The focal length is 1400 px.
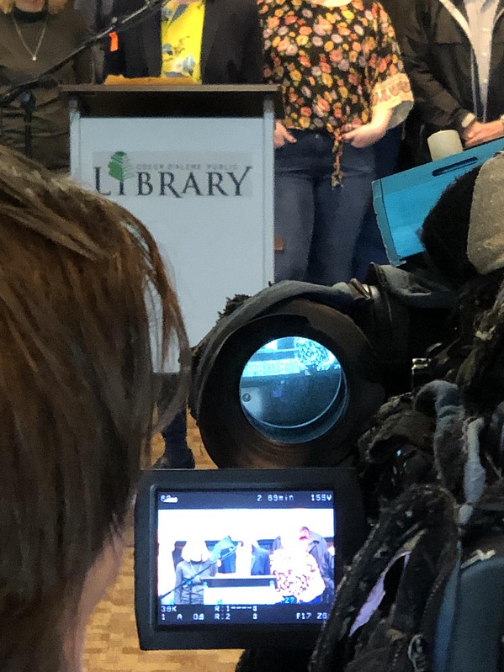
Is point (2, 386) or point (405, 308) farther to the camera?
point (405, 308)

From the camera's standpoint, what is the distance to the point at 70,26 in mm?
4070

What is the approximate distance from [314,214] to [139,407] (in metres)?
3.40

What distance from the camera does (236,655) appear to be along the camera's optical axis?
2342mm

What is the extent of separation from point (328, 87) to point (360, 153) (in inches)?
8.5

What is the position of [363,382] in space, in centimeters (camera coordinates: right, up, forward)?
(7, -3, 95)

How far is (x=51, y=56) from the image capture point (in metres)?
3.99

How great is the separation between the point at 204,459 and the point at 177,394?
8.68ft

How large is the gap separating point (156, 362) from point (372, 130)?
3292 mm

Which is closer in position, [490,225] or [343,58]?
[490,225]

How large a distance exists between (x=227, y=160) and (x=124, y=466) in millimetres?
2931

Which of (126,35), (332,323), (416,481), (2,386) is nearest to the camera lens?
(2,386)

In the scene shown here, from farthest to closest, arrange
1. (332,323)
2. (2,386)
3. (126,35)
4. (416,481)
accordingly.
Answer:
(126,35) > (332,323) > (416,481) > (2,386)

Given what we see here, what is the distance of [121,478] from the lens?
17.3 inches

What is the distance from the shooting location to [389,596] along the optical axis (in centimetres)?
70

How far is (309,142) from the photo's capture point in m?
3.73

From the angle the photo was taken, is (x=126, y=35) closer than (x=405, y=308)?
No

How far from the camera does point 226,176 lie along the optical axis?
3.35 metres

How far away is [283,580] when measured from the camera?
0.89 metres

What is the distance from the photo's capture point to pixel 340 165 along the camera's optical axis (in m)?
3.77

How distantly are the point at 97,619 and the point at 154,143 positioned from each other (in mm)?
1231

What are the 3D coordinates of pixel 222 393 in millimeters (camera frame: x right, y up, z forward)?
(-19, -38, 935)

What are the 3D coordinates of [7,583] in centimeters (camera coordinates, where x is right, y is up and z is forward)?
(-7, -7, 40)
